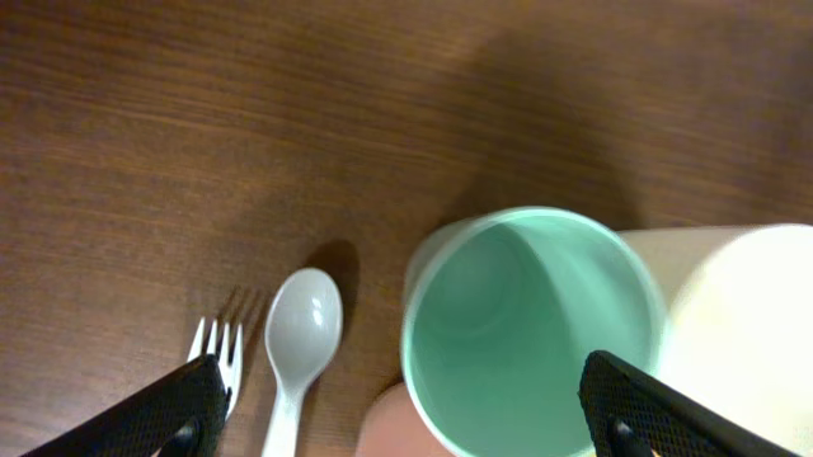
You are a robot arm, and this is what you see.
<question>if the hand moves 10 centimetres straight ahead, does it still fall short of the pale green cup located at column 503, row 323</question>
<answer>No.</answer>
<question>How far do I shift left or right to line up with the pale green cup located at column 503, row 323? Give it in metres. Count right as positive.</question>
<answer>+0.045</answer>
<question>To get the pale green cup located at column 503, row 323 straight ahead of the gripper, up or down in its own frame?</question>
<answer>down</answer>
